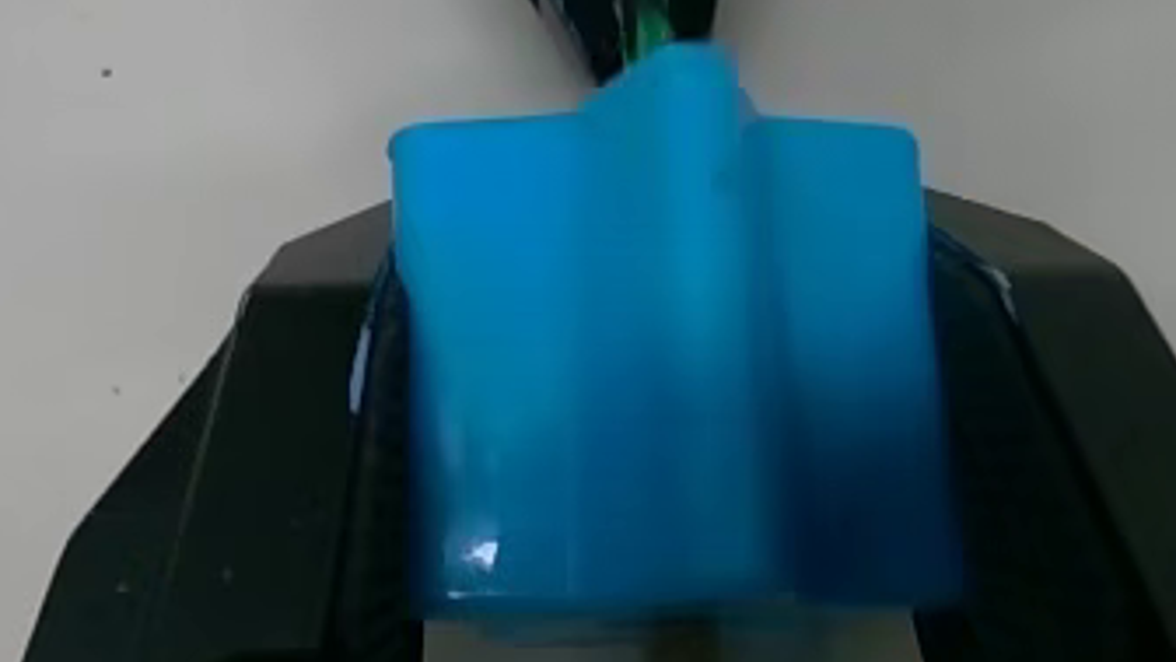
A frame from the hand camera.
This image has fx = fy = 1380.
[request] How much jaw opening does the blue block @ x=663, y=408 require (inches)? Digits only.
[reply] 1.1
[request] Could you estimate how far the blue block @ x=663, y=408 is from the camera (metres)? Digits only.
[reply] 0.072
